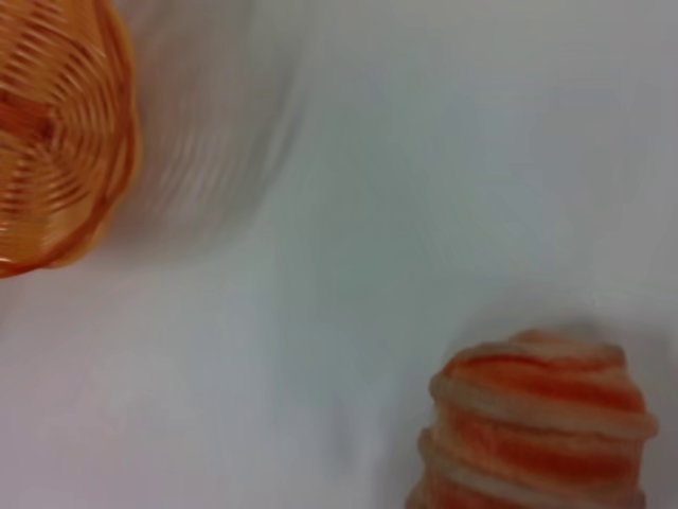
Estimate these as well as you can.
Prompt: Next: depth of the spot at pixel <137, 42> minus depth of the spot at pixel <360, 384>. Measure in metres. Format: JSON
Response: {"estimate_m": 0.034}

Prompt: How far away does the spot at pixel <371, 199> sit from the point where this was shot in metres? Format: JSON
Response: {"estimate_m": 0.226}

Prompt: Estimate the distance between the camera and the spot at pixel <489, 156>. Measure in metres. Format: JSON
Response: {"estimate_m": 0.216}

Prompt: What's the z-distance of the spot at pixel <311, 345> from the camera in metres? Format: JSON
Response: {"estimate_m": 0.229}

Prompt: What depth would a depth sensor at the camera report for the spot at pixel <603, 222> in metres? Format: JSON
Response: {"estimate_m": 0.205}

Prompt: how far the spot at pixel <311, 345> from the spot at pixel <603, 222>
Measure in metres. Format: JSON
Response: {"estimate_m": 0.106}

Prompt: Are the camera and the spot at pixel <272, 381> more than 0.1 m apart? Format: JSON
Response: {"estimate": true}

